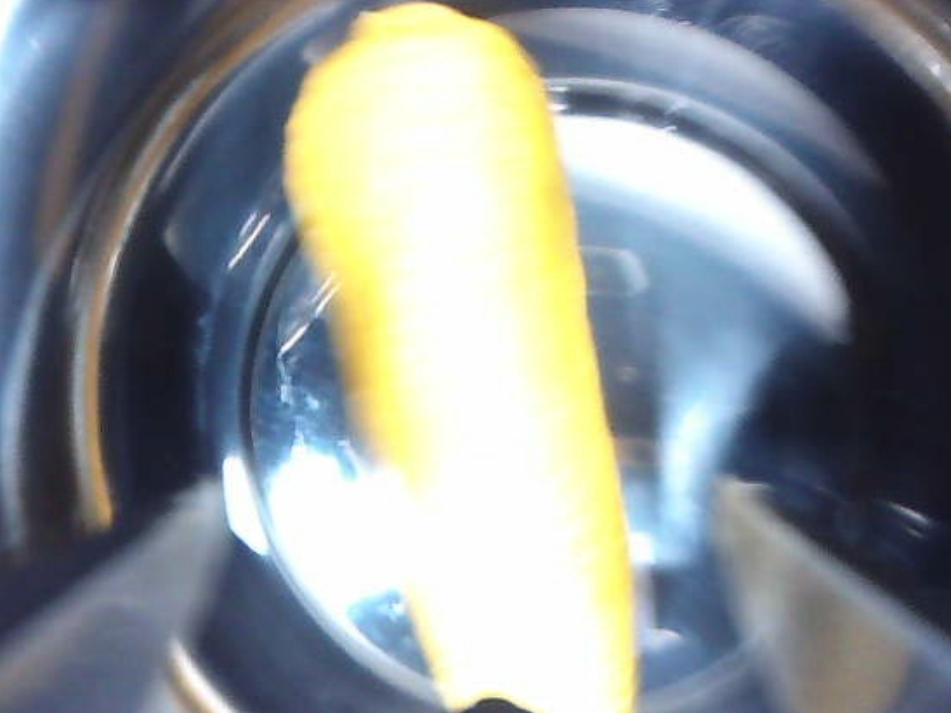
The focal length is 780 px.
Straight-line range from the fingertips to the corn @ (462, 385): 2.7 cm.
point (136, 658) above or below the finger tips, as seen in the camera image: Below.
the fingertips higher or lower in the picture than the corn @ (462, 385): Lower.
